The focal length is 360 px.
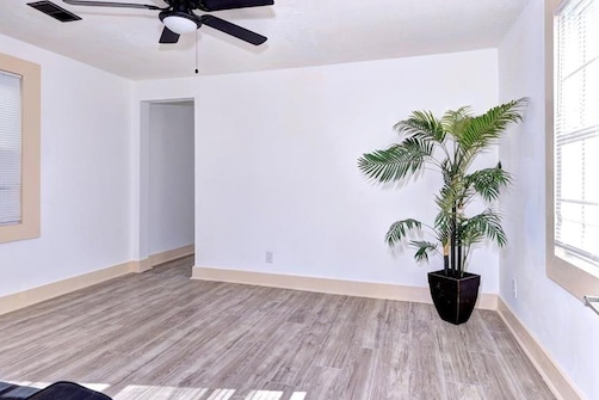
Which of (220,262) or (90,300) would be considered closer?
(90,300)

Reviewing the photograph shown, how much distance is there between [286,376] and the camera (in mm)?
2254

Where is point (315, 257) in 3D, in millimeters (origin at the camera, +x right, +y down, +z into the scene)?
(179, 629, 4001)

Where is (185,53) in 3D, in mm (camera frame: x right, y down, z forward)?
(-1144, -1477, 3605)

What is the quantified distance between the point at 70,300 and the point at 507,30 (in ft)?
15.6

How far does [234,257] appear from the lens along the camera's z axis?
4346mm

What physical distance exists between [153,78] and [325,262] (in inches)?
124

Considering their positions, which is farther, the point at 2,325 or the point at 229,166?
the point at 229,166

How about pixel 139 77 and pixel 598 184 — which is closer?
pixel 598 184

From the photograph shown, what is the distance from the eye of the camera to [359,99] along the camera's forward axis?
380 cm

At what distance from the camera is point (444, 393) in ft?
6.73

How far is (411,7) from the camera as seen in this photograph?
2590 mm

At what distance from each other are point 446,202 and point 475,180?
28 cm

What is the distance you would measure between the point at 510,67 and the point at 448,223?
1399 mm

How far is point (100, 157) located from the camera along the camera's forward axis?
431cm

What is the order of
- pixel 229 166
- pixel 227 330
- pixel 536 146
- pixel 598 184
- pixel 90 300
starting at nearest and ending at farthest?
pixel 598 184
pixel 536 146
pixel 227 330
pixel 90 300
pixel 229 166

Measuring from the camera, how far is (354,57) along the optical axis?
3.66 metres

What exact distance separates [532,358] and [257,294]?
8.20 ft

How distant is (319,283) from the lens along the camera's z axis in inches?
156

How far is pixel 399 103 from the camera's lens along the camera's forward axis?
3.66 m

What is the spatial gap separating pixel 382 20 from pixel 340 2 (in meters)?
0.45

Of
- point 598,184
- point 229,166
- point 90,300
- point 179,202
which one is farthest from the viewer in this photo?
point 179,202

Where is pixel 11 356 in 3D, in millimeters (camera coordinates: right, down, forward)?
(-1954, 1058, 2495)
